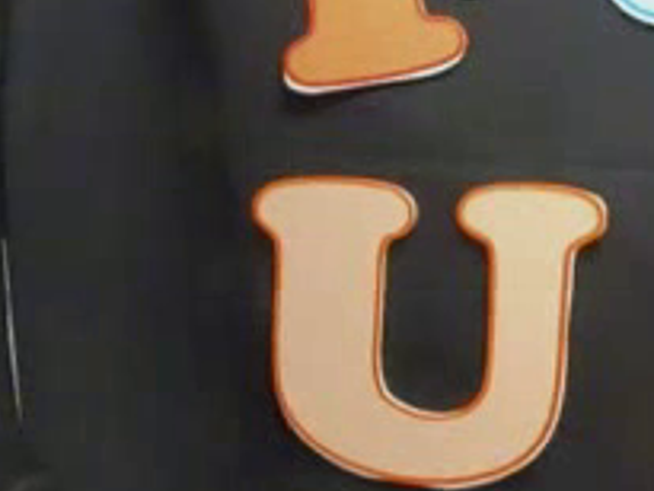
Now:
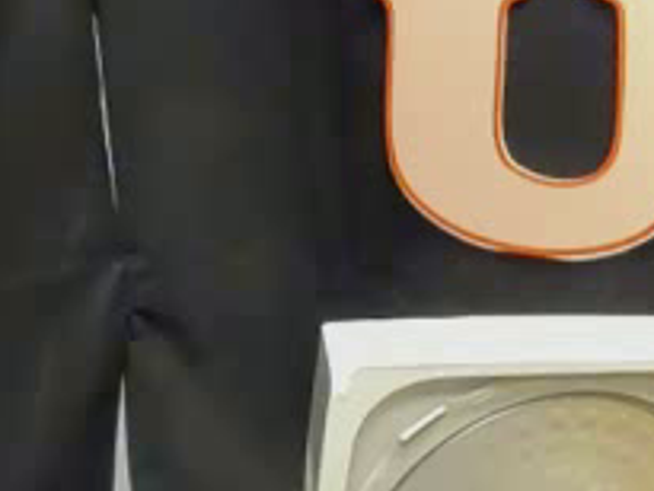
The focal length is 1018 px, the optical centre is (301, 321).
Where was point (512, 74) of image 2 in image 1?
[389, 312]
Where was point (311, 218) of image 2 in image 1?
[207, 441]
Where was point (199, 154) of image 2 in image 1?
[98, 373]
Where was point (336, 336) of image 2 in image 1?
out of view
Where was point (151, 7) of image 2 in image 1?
[56, 231]
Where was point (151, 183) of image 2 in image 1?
[53, 399]
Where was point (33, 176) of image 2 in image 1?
out of view
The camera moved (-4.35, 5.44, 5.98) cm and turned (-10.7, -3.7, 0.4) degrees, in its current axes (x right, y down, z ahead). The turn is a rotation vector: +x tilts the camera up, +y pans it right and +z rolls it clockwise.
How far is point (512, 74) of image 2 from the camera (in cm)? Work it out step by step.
Same point in image 1: (389, 312)
Lens distortion: too large to triangulate
Estimated depth ≈ 83.5 cm
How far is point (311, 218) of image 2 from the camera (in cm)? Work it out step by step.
Same point in image 1: (207, 441)
Lens distortion: too large to triangulate
Estimated depth ≈ 98.4 cm
